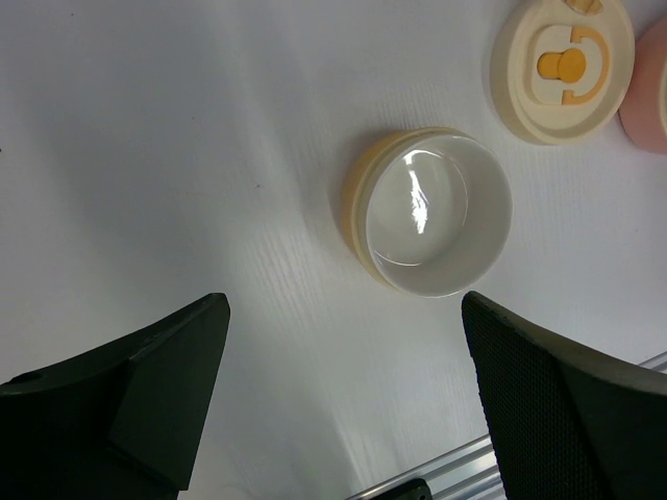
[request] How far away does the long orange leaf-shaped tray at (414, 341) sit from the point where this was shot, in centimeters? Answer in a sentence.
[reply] I'd need a view that shows the long orange leaf-shaped tray, and this one doesn't.
